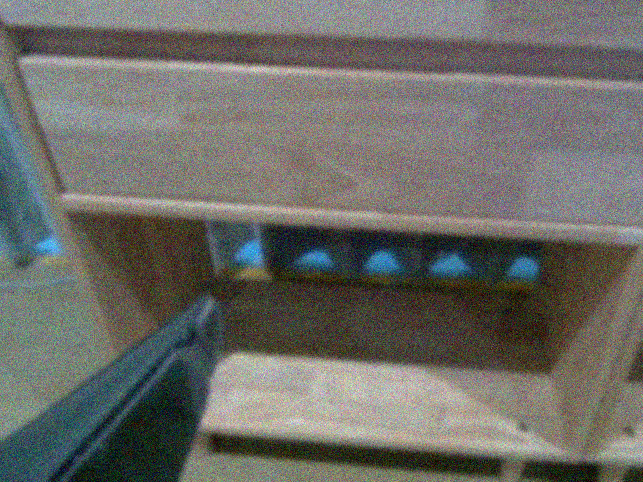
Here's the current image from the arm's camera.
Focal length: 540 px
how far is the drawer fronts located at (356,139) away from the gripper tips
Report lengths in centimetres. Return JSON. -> {"answer_cm": 33.0}
